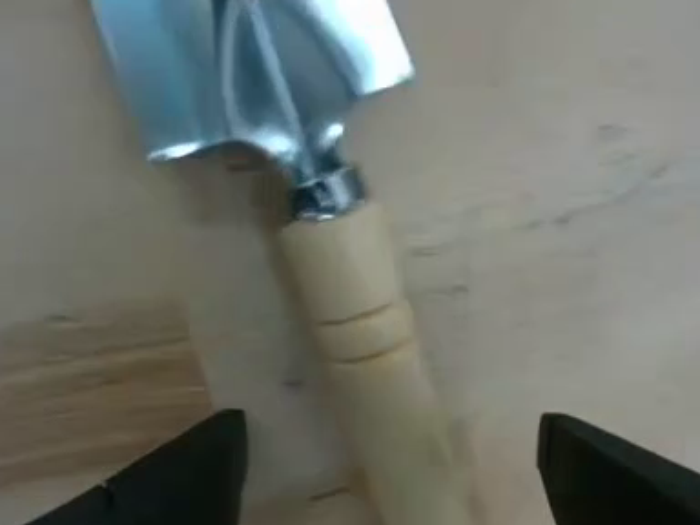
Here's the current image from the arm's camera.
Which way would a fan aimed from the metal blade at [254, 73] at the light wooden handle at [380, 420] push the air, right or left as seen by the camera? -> Right
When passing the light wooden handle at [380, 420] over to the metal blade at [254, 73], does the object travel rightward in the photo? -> No
